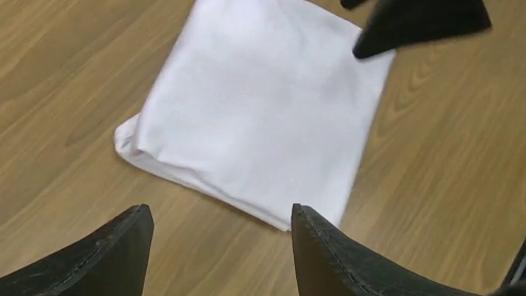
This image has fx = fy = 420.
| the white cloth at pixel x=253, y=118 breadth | 0.197 m |
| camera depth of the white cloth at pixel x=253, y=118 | 0.386 m |
